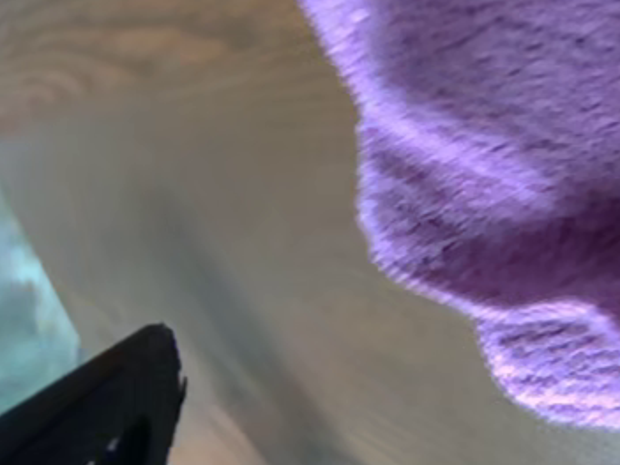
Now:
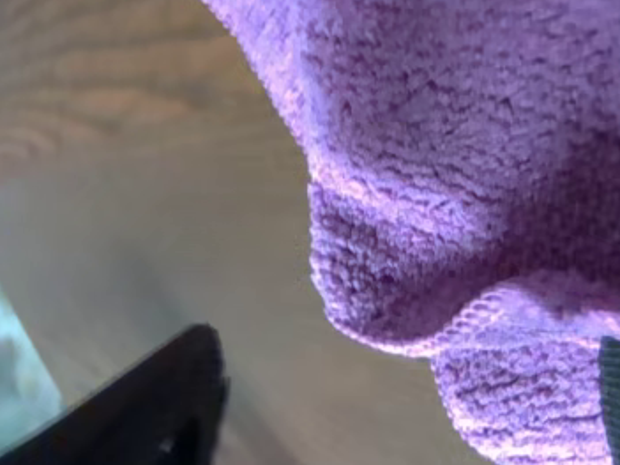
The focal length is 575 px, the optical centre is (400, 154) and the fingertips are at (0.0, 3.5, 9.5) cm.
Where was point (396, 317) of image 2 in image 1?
[448, 263]
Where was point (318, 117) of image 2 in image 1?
[375, 51]
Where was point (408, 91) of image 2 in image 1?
[475, 26]
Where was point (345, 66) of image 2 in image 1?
out of view
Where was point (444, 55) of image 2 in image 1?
out of view
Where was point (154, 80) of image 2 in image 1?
[193, 19]
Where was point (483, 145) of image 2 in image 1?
[551, 87]
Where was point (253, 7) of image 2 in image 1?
out of view
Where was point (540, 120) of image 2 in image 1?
[617, 62]
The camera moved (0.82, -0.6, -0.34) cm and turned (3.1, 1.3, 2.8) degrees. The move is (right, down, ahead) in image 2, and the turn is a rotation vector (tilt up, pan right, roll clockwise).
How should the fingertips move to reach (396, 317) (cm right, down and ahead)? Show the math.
Match in image 1: (448, 263)
Lens distortion: small
With the camera's turn undone = (448, 263) rotated by (-3.1, -1.3, -2.8) degrees = (441, 293)
Disparity in x = 441 - 396 = 45 px
Pixels from centre = 441 - 400 = 41 px
Depth = (focal length · move right - pixels from centre · move ahead) / disparity = (575 · 0.82 - 41 · (-0.34)) / 45 = (471.5 - (-13.94)) / 45 = 485.44 / 45 = 10.8 cm
Right of the camera = (x - centre x) · depth / focal length = (396 - 400) · 10.8 / 575 = -0.1 cm
Down from the camera = (y - centre y) · depth / focal length = (317 - 154) · 10.8 / 575 = 3.1 cm
From the fingertips = (right, down, depth) - fingertips = (-0.1, 3.1, 10.8) - (0.0, 3.5, 9.5) = (-0.1, -0.4, 1.3) cm
Between the fingers? maybe
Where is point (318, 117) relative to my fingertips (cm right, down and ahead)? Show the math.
Match in image 1: (375, 51)
Lens distortion: small
With the camera's turn undone = (375, 51) rotated by (-3.1, -1.3, -2.8) degrees = (358, 84)
Disparity in x = 358 - 318 = 40 px
Pixels from centre = 358 - 400 = -42 px
Depth = (focal length · move right - pixels from centre · move ahead) / disparity = (575 · 0.82 - (-42) · (-0.34)) / 40 = (471.5 - 14.28) / 40 = 457.22 / 40 = 11.4 cm
Right of the camera = (x - centre x) · depth / focal length = (318 - 400) · 11.4 / 575 = -1.6 cm
Down from the camera = (y - centre y) · depth / focal length = (117 - 154) · 11.4 / 575 = -0.7 cm
From the fingertips = (right, down, depth) - fingertips = (-1.6, -0.7, 11.4) - (0.0, 3.5, 9.5) = (-1.6, -4.2, 1.9) cm
Between the fingers? no
